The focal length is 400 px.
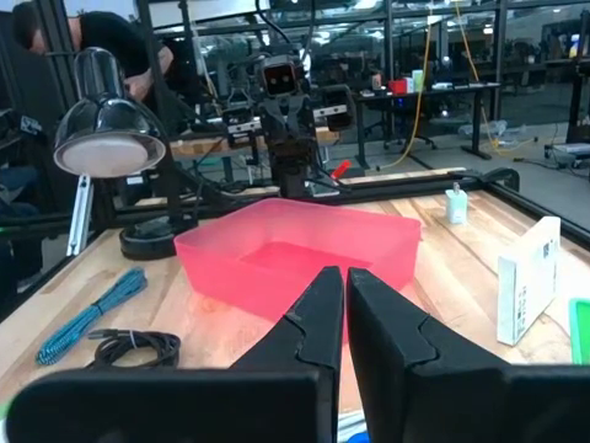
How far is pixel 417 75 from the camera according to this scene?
3679mm

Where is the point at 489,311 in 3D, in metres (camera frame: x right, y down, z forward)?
(0.197, 0.091, 0.395)

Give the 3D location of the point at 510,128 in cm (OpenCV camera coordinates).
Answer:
(232.5, -100.0, 420.5)

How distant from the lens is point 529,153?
3.927 m

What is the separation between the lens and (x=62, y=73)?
673mm

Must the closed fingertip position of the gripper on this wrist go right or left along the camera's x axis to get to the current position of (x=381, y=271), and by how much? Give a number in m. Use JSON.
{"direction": "right", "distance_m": 0.074}

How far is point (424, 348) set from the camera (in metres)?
0.063

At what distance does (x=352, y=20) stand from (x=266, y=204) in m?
3.746

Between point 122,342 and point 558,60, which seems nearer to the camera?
point 122,342

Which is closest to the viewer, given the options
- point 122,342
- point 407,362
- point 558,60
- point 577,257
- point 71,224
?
point 407,362

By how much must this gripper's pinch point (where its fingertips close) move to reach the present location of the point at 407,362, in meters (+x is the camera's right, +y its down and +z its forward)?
(0.002, 0.004, -0.047)

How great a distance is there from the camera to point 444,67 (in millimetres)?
4010

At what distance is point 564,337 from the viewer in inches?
13.67

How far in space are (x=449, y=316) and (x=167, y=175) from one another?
18.58 inches

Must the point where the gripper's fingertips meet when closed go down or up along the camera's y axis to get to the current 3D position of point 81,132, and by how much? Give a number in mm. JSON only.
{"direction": "up", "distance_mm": 119}

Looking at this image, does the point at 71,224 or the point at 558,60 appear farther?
the point at 558,60

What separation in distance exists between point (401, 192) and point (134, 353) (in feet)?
1.792

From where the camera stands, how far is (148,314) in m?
0.466

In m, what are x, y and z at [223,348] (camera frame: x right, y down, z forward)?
(-0.069, 0.123, 0.391)

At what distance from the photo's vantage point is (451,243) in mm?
557

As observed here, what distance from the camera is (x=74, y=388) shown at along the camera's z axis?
1.37 inches

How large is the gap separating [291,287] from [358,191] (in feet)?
1.425

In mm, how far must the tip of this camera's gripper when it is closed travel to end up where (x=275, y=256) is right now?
467

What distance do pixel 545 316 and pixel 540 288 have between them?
0.031 m

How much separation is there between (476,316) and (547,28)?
4.596m

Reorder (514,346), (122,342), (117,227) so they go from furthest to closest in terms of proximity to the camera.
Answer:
(117,227)
(122,342)
(514,346)

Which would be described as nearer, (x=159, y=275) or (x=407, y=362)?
(x=407, y=362)
